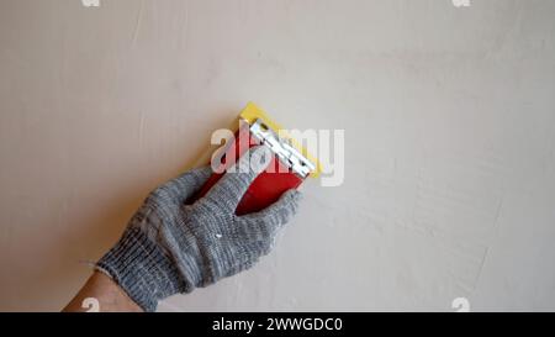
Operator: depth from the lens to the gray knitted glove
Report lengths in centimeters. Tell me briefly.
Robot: Its depth is about 51.0 cm.
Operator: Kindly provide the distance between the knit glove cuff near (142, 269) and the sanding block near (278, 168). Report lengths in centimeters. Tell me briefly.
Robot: Straight line: 16.6 cm.
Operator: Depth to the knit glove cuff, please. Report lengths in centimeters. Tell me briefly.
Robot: 50.6 cm, roughly.
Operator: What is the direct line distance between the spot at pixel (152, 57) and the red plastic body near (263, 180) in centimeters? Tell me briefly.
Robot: Estimated: 17.8 cm.
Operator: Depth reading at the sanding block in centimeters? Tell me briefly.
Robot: It's about 55.6 cm away.
